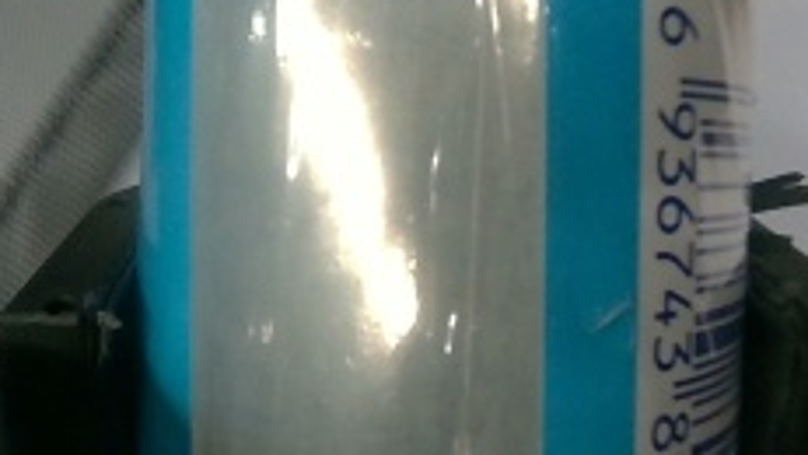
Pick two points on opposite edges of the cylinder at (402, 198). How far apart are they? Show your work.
Physical span ≈ 5.5 cm
Endpoints: (145, 195), (747, 203)
Span in the image = √((747 − 145)² + (203 − 195)²) = 602 px
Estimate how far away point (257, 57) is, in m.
0.064
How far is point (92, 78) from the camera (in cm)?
28.1
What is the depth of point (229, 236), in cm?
6.6
